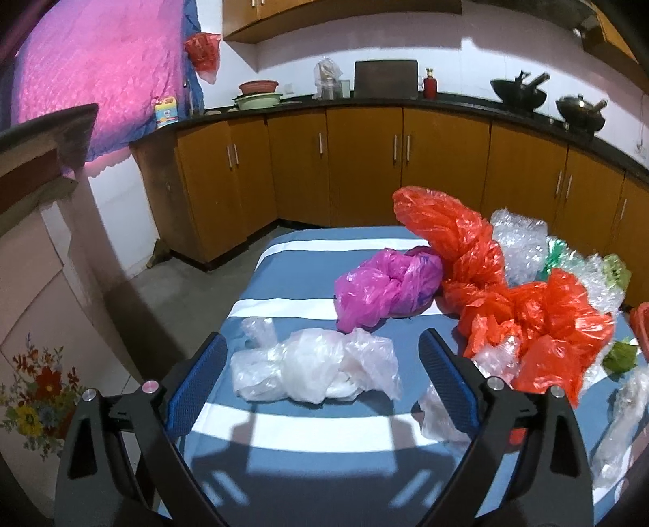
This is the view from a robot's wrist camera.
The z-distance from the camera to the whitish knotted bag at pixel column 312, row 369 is 156 millimeters.
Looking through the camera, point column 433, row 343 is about 96 millimeters away.
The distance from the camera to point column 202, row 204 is 1079 millimeters.
